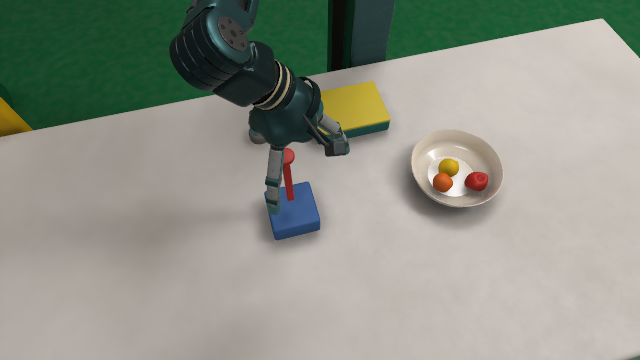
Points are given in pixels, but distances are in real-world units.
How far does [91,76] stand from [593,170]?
224.0cm

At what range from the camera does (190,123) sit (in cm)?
102.6

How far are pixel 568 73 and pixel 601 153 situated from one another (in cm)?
25.9

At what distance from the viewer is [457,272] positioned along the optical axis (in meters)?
0.831

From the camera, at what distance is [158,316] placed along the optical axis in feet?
2.592

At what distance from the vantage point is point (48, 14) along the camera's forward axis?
2395mm

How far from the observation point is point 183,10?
2409 millimetres

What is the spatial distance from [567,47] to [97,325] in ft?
4.420

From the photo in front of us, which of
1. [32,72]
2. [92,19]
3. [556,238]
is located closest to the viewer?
[556,238]

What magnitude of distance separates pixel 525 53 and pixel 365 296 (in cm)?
82.8

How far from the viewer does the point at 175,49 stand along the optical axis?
410 mm

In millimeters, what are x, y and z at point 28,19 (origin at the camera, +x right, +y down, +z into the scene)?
(-1681, -926, 2374)

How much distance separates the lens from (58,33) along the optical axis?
2.313m

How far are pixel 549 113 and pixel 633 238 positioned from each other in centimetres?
34.7

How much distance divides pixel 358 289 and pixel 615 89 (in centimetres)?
87.3

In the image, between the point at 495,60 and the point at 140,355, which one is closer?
the point at 140,355

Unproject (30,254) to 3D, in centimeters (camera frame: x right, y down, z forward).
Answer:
(-60.1, 15.5, 85.4)

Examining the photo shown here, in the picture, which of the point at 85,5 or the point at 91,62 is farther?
the point at 85,5

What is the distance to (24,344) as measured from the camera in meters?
0.765

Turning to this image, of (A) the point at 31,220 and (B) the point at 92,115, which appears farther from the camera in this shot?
(B) the point at 92,115

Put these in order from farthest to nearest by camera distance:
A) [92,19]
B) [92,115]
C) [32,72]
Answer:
[92,19] > [32,72] > [92,115]

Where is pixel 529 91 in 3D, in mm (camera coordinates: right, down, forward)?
(548, -231, 1076)

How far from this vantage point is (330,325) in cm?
78.0
